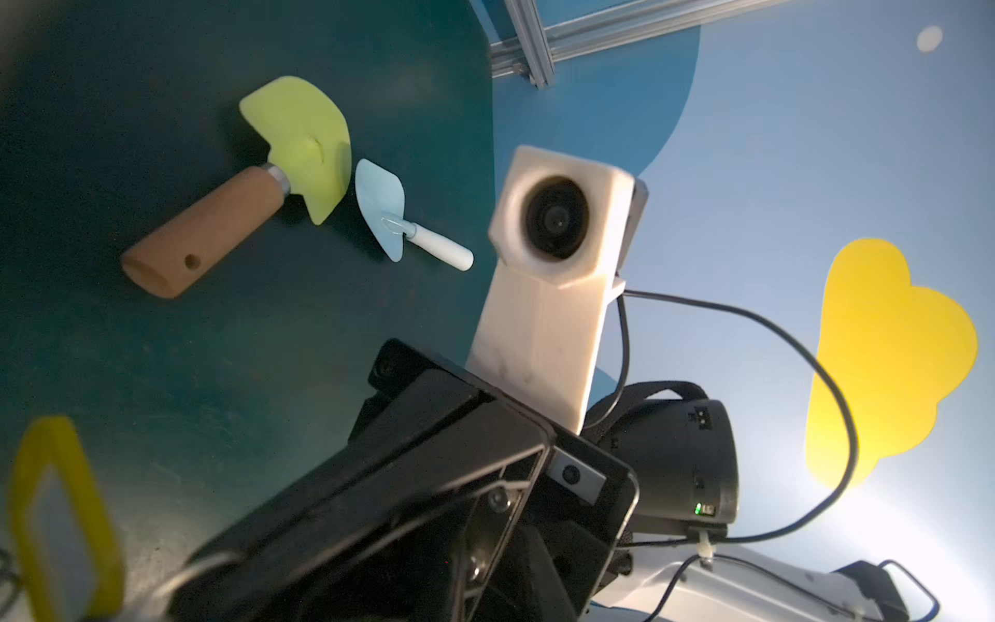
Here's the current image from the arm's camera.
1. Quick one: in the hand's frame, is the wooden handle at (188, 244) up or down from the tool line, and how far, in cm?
up: 5.6 centimeters
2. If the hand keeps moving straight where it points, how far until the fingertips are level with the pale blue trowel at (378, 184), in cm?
25.0 centimeters
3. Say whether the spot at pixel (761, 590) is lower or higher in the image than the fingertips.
lower
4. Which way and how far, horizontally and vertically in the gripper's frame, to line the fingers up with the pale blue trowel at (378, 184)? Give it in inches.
left: 3.5 inches, then up: 2.7 inches
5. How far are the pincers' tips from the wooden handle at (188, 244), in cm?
17.3 centimeters
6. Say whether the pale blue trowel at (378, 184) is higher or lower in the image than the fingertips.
higher
